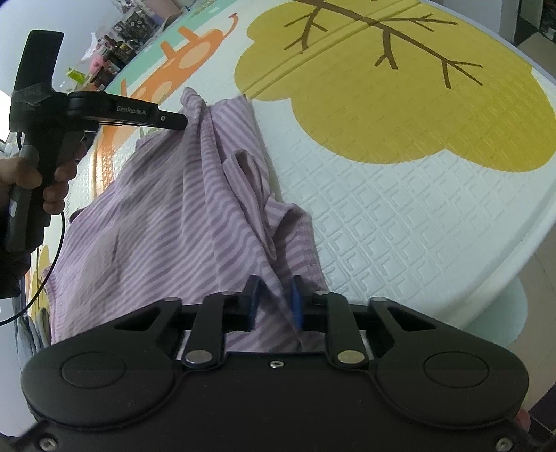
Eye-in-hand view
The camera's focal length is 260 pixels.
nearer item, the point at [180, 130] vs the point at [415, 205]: The point at [415, 205]
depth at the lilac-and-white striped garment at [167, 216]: 23.2cm
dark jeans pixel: Can't see any dark jeans
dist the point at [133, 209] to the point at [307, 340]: 23.7cm
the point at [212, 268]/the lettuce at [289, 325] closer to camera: Not in this picture
